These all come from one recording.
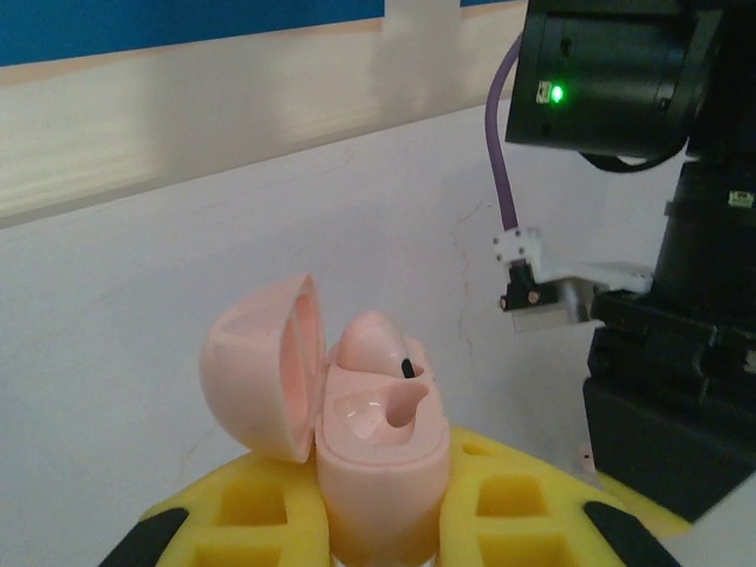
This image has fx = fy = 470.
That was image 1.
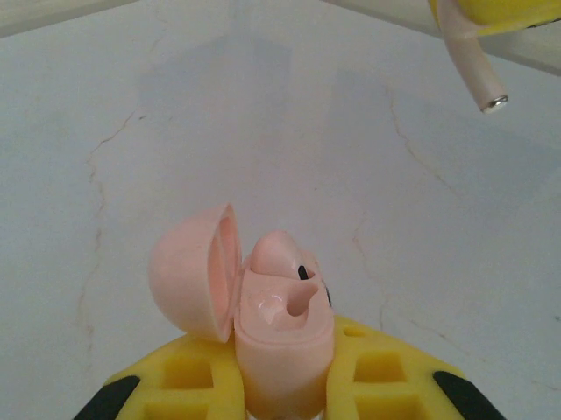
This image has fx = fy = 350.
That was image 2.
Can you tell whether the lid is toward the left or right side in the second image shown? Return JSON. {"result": "left"}
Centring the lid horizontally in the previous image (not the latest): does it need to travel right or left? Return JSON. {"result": "right"}
